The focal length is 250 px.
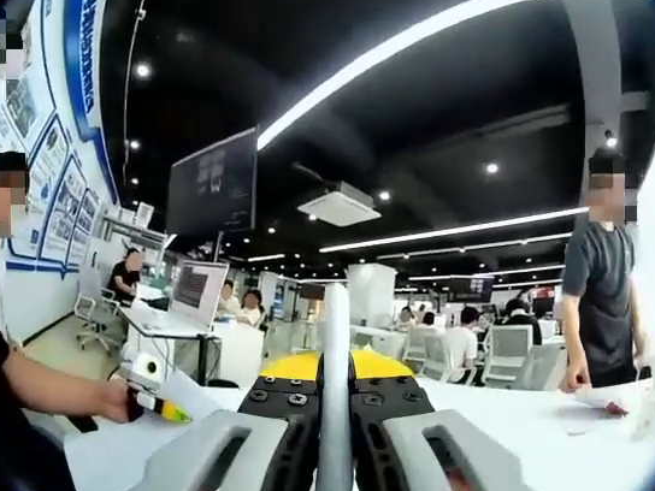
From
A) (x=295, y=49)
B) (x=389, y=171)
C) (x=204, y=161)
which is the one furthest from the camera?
(x=389, y=171)

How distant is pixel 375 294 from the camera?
617.0cm

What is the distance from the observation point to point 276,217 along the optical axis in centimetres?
482.0

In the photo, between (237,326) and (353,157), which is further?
(353,157)

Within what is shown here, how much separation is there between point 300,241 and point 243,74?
12.892ft

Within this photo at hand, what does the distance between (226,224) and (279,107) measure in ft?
6.514

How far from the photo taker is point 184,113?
2.359 metres

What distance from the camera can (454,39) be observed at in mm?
1321

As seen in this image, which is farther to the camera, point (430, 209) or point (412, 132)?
point (430, 209)

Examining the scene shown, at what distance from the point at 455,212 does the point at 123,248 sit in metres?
6.314

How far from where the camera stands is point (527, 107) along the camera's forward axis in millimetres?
1660

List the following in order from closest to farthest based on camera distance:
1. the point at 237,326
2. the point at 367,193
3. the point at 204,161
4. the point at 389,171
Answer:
1. the point at 204,161
2. the point at 237,326
3. the point at 389,171
4. the point at 367,193

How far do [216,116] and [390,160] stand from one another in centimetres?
214.8

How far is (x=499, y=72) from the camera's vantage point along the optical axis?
1462mm

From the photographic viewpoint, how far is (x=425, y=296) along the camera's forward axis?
18.112 feet

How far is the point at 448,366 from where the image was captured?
1.959m

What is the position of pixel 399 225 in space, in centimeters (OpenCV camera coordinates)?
(130.6, -36.0, 450.3)

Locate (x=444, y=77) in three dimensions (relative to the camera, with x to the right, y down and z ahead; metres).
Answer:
(1.024, -1.475, 1.697)

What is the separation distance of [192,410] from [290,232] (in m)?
5.157

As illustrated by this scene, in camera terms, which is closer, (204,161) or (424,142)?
(204,161)

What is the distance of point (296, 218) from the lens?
15.714 ft

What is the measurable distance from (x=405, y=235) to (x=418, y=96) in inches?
115.71

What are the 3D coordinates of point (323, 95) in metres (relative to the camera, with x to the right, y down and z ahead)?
(-0.039, -1.126, 1.673)
